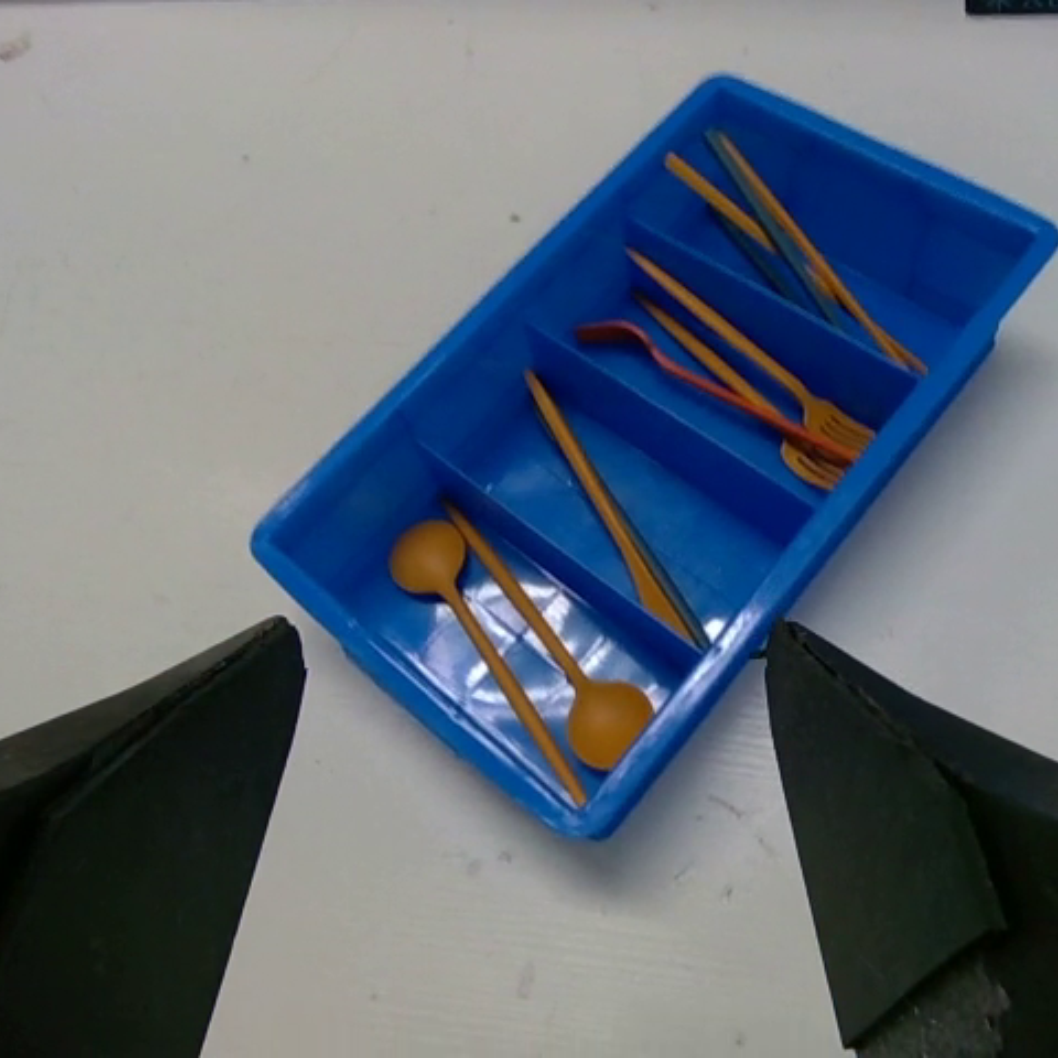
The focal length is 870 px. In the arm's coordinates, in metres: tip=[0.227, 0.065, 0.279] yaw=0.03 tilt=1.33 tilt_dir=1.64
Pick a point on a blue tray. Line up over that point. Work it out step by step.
Blue tray: pixel (933, 252)
Spot straight below the gripper: (624, 800)
Offset right in the picture ≈ 0.159 m
Offset up in the picture ≈ 0.272 m
Picture right, in the arm's axes = (cos(yaw), sin(yaw)) = (cos(0.03), sin(0.03)) = (1.000, 0.030)
Picture up, in the arm's axes = (-sin(yaw), cos(yaw)) = (-0.030, 1.000)
Move = offset right * picture right + offset up * picture up = 0.159 * (1.000, 0.030) + 0.272 * (-0.030, 1.000) = (0.151, 0.277) m
Goal = tip + move = (0.227, 0.065) + (0.151, 0.277) = (0.378, 0.342) m
Length of the move = sqrt(0.151^2 + 0.277^2) = 0.315 m
Lined up to begin with (within 0.02 m)? 0.315 >= 0.02, so no
